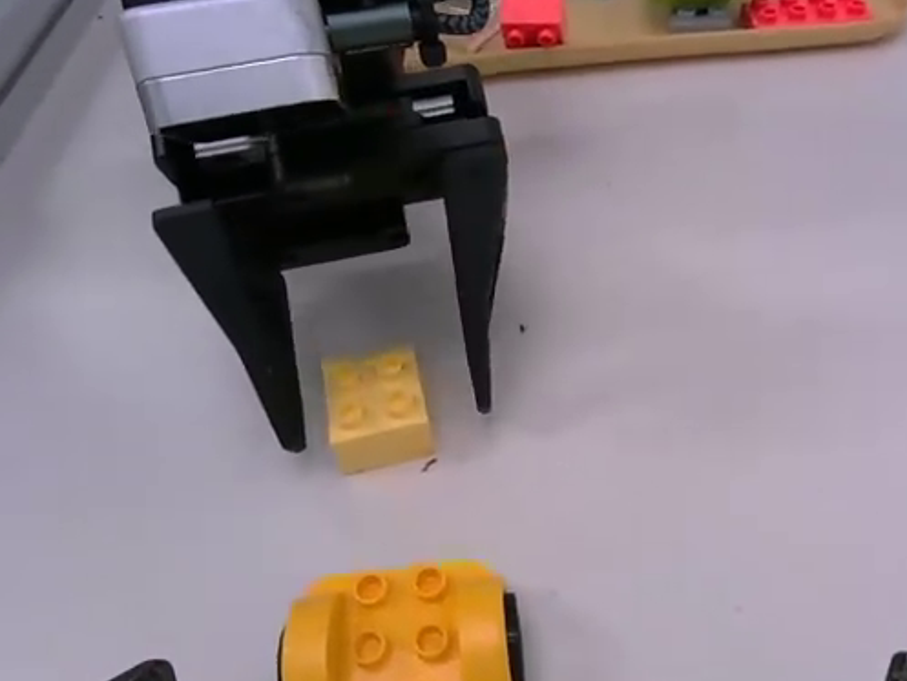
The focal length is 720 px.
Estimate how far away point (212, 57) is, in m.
0.154
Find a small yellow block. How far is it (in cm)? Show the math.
Position in the image: (376, 413)
Edge pixels: (365, 359), (386, 465)
Span in the image = √((386 - 365)² + (465 - 359)²) = 108 px
True span ≈ 3.6 cm
Distance from the camera = focal length × true span / span in the image = 720 × 3.6 / 108 = 24.0 cm
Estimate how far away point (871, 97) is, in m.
0.353
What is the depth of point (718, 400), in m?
0.249
